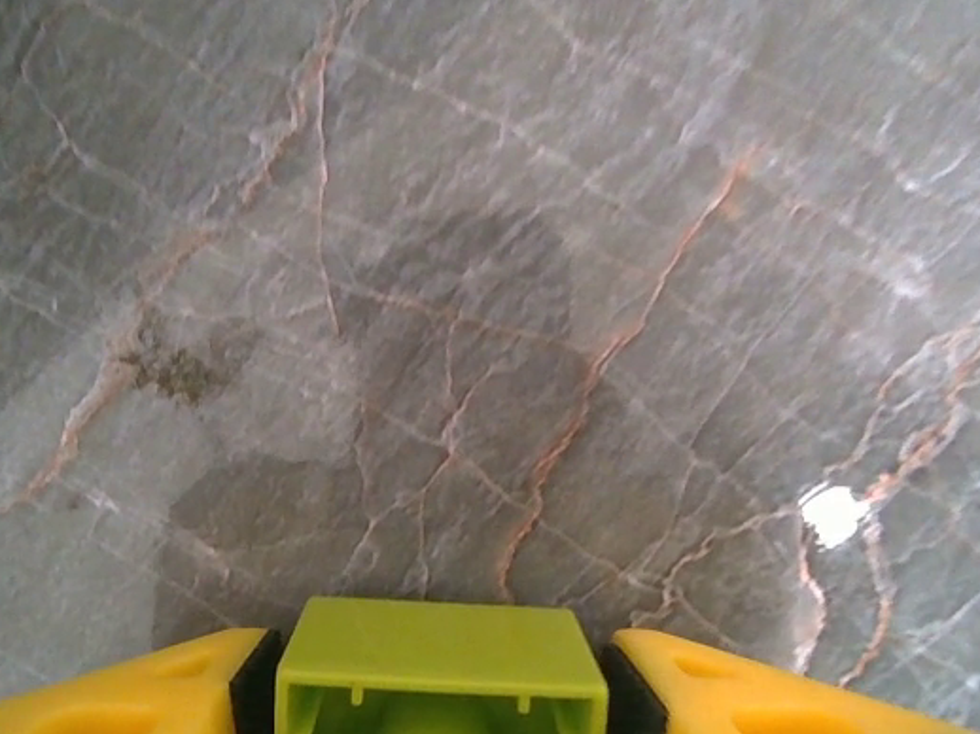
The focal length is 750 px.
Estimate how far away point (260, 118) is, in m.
0.088
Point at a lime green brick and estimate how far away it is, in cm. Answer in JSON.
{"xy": [434, 721], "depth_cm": 7.6}
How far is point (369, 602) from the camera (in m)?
0.089
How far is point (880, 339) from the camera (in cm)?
8.9
